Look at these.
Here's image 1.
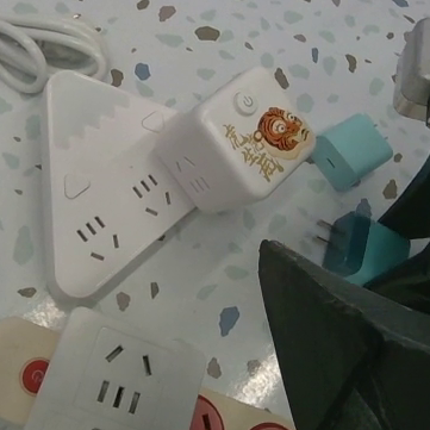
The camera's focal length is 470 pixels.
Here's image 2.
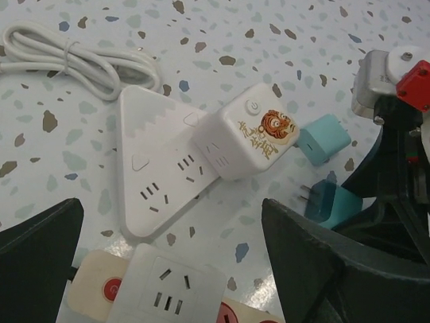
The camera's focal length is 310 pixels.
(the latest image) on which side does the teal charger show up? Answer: Right.
